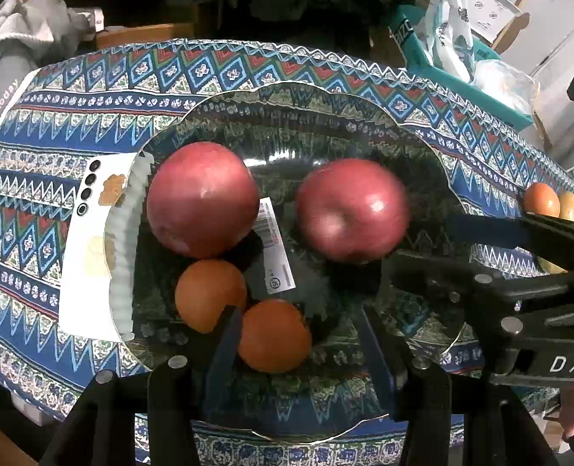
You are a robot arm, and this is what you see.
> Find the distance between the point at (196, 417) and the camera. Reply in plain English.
Somewhere near 0.060 meters.
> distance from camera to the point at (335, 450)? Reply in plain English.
Roughly 0.136 meters from the viewpoint.
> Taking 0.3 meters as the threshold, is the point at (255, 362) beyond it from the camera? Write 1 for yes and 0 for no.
0
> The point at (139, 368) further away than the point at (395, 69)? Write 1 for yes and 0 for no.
0
